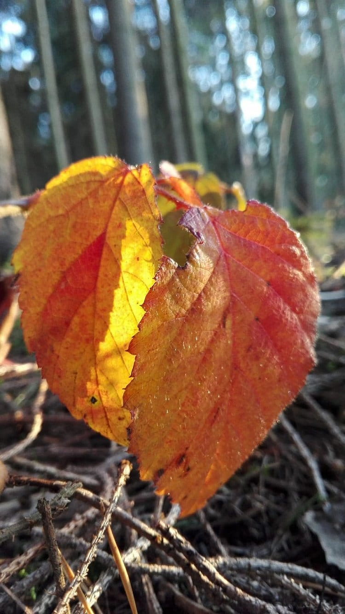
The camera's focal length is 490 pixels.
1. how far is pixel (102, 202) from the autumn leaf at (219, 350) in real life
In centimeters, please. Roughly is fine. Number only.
4
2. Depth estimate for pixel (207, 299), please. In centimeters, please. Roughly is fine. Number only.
10
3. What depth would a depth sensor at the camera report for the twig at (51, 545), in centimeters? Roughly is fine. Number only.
10
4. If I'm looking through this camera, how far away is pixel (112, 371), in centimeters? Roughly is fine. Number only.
11
